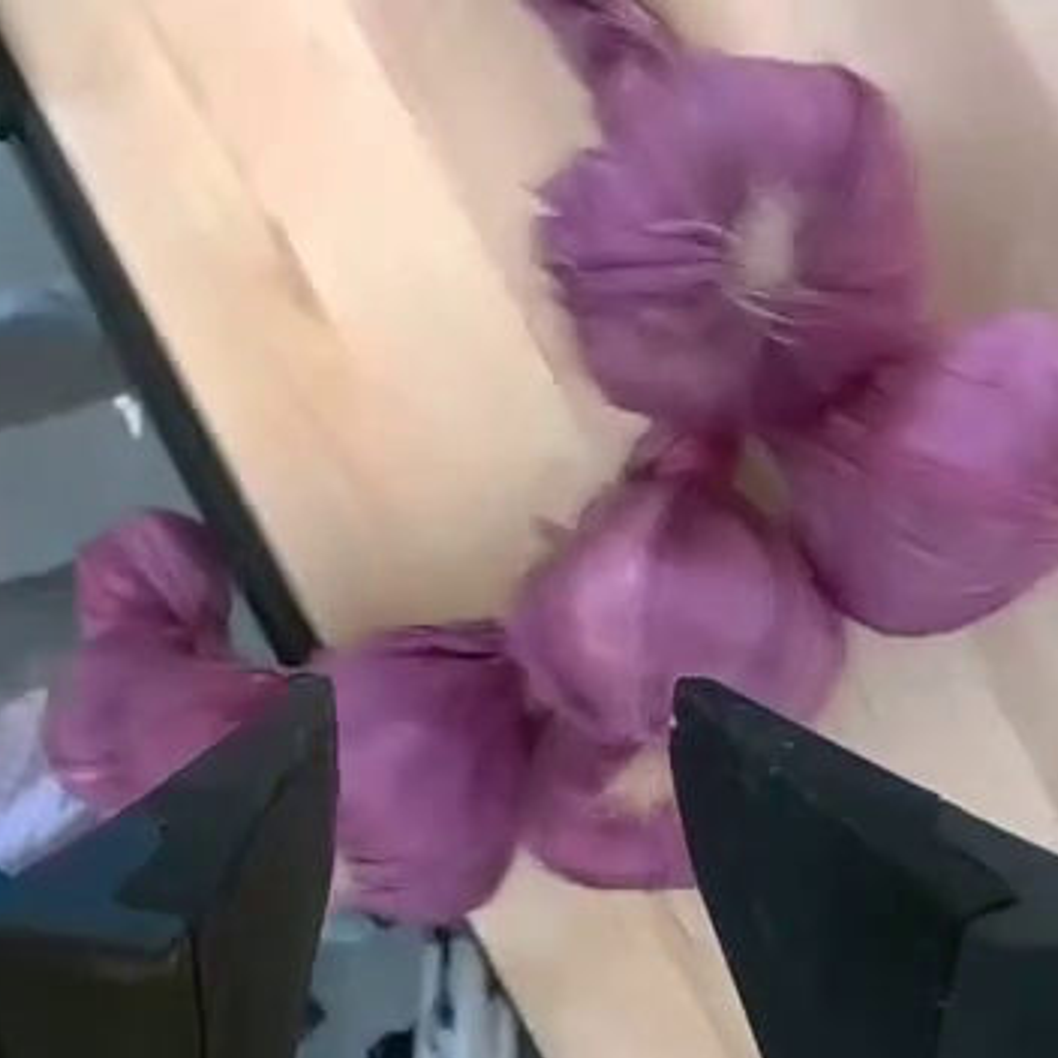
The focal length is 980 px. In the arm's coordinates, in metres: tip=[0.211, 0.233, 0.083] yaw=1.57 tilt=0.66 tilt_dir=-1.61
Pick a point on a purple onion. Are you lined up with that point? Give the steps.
Purple onion: pixel (677, 602)
Where the gripper would land if it went straight down: (618, 643)
Error right in the image: about 0.006 m
Error up in the image: about 0.005 m
Image right, in the arm's axes = (cos(yaw), sin(yaw)) = (cos(1.57), sin(1.57)) = (0.001, 1.000)
Image up, in the arm's axes = (-sin(yaw), cos(yaw)) = (-1.000, 0.001)
Move = error right * image right + error up * image up = 0.006 * (0.001, 1.000) + 0.005 * (-1.000, 0.001) = (-0.005, 0.006) m
Goal = tip + move = (0.211, 0.233) + (-0.005, 0.006) = (0.206, 0.239) m
Length of the move = sqrt((-0.005)^2 + 0.006^2) = 0.008 m
Lined up (within 0.02 m)? 0.008 < 0.02, so yes
